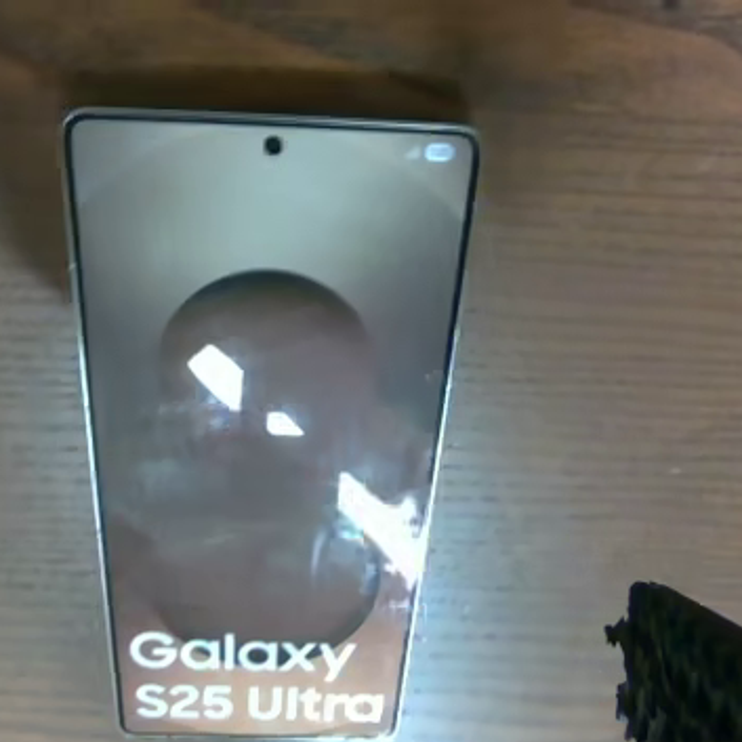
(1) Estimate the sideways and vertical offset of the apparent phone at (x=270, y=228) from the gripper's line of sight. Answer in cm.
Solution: 0.6 cm to the left, 4.0 cm up
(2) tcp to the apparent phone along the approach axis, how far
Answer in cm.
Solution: 6.1 cm
